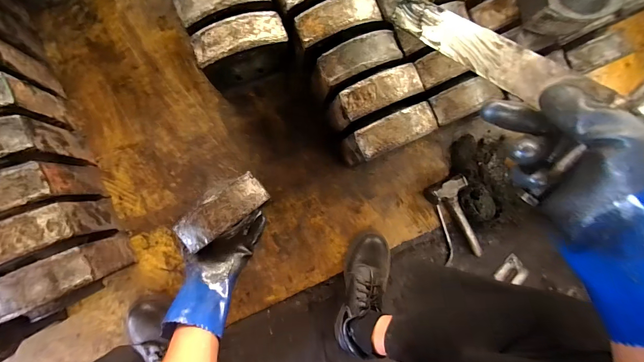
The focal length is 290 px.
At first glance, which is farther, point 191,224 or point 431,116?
point 431,116

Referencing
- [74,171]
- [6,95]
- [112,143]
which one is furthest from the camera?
[112,143]

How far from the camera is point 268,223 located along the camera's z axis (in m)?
0.673

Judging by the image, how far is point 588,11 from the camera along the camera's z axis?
1.741 ft

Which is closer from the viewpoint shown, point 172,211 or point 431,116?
point 431,116

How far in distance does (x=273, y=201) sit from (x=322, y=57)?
0.322 metres

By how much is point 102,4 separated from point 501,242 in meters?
1.127

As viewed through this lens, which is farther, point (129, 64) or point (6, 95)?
point (129, 64)

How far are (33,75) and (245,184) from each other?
44.7 cm

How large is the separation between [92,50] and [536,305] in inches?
36.50

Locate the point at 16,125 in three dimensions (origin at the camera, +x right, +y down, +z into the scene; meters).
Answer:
(-0.478, -0.087, 0.454)

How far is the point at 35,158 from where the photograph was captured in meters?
0.487

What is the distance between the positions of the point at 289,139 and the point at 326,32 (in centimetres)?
25.4

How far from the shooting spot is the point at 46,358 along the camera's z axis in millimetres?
604

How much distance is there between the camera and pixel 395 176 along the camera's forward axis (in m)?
0.725

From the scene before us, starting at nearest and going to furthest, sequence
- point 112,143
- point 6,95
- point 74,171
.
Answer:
point 6,95 → point 74,171 → point 112,143

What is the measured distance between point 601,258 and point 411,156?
54.1 centimetres

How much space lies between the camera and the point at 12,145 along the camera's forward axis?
448mm

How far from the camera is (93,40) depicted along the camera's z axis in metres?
0.633

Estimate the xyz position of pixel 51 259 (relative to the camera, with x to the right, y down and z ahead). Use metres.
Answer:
(-0.412, 0.120, 0.442)

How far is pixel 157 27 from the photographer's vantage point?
654 millimetres

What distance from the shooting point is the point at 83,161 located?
584mm

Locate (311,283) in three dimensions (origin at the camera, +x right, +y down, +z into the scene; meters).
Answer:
(-0.026, 0.242, 0.686)
